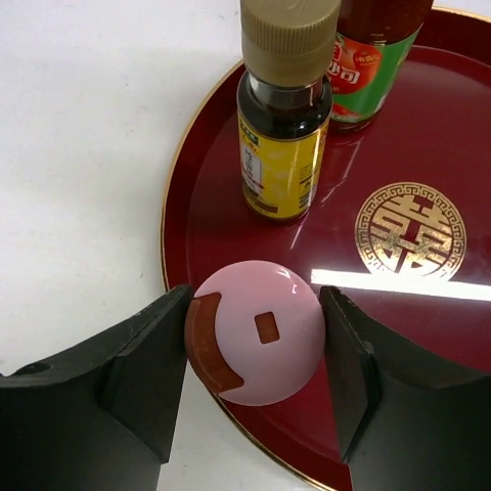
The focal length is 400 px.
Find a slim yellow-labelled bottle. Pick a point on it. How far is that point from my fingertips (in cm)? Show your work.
Where the fingertips would meet: at (256, 295), depth ≈ 14.9 cm
Slim yellow-labelled bottle: at (288, 35), depth ≈ 10.6 cm
Forward = object depth - fingertip depth = 10.6 - 14.9 = -4.3 cm
Right of the fingertips ≈ 1.0 cm
Down from the fingertips ≈ -7.5 cm
Distance = √(forward² + right² + down²) = √((-4.3)² + 1.0² + (-7.5)²) = 8.7 cm
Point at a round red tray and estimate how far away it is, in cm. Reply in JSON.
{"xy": [454, 219], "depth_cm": 25.2}
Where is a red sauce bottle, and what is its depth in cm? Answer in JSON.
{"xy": [376, 30], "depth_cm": 17.7}
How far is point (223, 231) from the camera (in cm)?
24.9
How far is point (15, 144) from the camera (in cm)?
26.3
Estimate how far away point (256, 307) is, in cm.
13.0
